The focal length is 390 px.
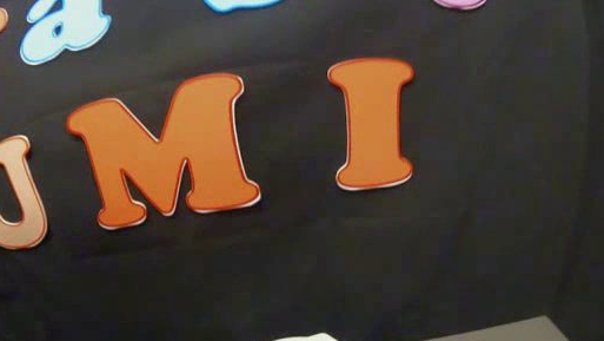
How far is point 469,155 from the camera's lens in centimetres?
90.7

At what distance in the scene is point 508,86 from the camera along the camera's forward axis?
873mm

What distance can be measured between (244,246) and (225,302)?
0.633 feet

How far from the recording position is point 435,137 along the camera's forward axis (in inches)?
35.08

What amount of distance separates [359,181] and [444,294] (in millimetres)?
456

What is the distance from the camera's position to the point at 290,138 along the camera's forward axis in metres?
0.864

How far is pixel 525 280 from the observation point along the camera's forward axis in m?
0.977

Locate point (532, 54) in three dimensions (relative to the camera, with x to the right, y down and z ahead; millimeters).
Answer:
(576, -402, 856)

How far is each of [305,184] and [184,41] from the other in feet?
1.545

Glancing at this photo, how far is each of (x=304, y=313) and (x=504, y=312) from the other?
24.75 inches

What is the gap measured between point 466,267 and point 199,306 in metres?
0.747

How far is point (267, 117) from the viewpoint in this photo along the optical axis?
84.5cm

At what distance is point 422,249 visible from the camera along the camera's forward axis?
3.126 ft

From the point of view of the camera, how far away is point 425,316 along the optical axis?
39.00 inches

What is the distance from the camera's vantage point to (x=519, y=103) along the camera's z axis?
882 millimetres

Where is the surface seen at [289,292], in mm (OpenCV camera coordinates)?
(-36, 354, 945)

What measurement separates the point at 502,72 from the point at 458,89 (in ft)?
0.460

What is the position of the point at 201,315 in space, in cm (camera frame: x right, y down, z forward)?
(-27.8, 42.8, 94.0)
